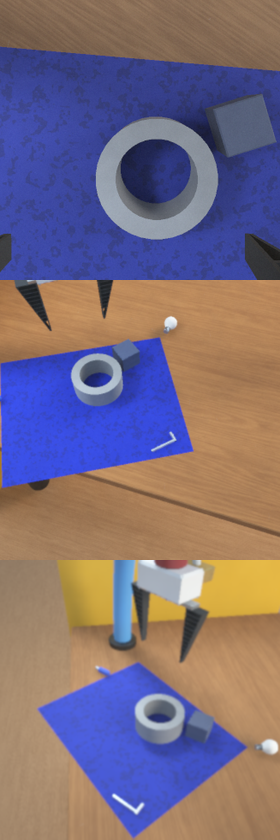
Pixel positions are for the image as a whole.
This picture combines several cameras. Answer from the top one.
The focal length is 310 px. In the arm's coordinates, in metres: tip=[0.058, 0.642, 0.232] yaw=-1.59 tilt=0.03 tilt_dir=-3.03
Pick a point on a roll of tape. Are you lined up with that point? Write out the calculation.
Roll of tape: at (169, 211)
Spot straight below the gripper: (140, 160)
Error right in the image ≈ 0.029 m
Error up in the image ≈ -0.045 m
Image right, in the arm's axes = (cos(yaw), sin(yaw)) = (cos(-1.59), sin(-1.59)) = (-0.019, -1.000)
Image up, in the arm's axes = (-sin(yaw), cos(yaw)) = (1.000, -0.019)
Move = error right × image right + error up × image up = 0.029 × (-0.019, -1.000) + (-0.045) × (1.000, -0.019) = (-0.046, -0.028) m
New position = tip + move = (0.058, 0.642) + (-0.046, -0.028) = (0.012, 0.614) m
Distance to move = √((-0.046)² + (-0.028)²) = 0.054 m
Lined up (within 0.02 m)? 0.054 ≥ 0.02, so no
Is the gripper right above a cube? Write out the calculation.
Cube: at (240, 125)
Spot straight below the gripper: (140, 160)
Error right in the image ≈ 0.093 m
Error up in the image ≈ 0.040 m
Image right, in the arm's axes = (cos(yaw), sin(yaw)) = (cos(-1.59), sin(-1.59)) = (-0.019, -1.000)
Image up, in the arm's axes = (-sin(yaw), cos(yaw)) = (1.000, -0.019)
Move = error right × image right + error up × image up = 0.093 × (-0.019, -1.000) + 0.040 × (1.000, -0.019) = (0.038, -0.094) m
New position = tip + move = (0.058, 0.642) + (0.038, -0.094) = (0.096, 0.548) m
Distance to move = √(0.038² + (-0.094)²) = 0.101 m
Lined up (within 0.02 m)? 0.101 ≥ 0.02, so no
